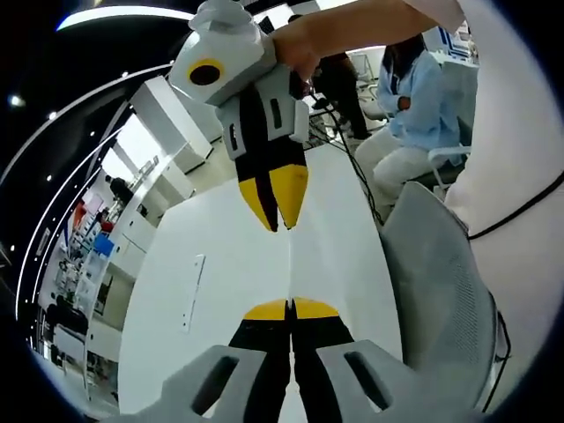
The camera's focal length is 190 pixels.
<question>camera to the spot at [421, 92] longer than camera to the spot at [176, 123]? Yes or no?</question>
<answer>No.</answer>
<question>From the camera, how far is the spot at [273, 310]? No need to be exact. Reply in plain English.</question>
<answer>9 centimeters.</answer>
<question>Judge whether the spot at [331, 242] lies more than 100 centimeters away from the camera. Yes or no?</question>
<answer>No.</answer>
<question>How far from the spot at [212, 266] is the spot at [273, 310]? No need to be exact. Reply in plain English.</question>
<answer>Estimated: 56 centimeters.</answer>
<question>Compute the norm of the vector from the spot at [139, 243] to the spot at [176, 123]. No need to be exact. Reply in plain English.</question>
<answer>Straight line: 261 centimeters.</answer>
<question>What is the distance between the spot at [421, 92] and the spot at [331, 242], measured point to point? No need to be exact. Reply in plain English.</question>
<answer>I'd say 68 centimeters.</answer>
